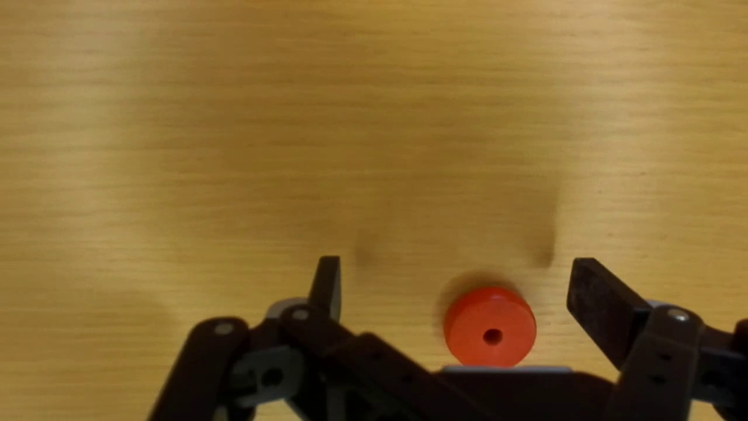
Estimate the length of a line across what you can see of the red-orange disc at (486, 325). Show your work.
Actual span ≈ 3.6 cm
Endpoints: (444, 324), (536, 328)
Apparent span = √((536 − 444)² + (328 − 324)²) = 92 px
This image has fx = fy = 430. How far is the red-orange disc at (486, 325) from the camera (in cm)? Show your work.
Distance from the camera = focal length × actual span / apparent span = 430 × 3.6 / 92 = 16.8 cm
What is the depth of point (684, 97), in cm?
14.8
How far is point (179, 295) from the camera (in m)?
0.178
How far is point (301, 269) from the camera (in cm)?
17.4
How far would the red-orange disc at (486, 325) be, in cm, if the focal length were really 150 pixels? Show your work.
Distance from the camera = focal length × actual span / apparent span = 150 × 3.6 / 92 = 5.9 cm
